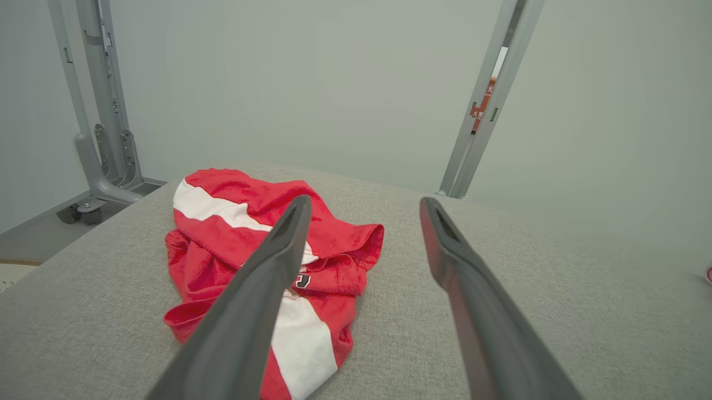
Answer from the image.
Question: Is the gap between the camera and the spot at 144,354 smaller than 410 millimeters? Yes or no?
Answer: yes

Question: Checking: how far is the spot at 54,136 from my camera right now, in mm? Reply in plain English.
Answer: Roughly 663 millimeters.

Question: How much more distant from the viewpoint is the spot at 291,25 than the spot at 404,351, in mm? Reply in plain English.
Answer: About 443 millimeters.

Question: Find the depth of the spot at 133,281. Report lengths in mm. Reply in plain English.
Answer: I'd estimate 243 millimeters.

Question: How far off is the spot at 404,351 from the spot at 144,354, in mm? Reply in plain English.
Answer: 198 millimeters or so.

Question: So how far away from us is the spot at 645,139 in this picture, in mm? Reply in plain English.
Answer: 678 millimeters, roughly.

